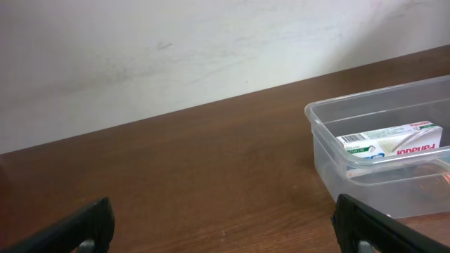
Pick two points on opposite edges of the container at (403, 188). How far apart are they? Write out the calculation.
True size ≈ 15.4 cm
Edges: (376, 90), (400, 216)
Size in pixels = √((400 - 376)² + (216 - 90)²) = 128 px
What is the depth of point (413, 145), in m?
0.28
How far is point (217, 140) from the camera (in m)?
0.46
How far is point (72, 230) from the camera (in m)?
0.07
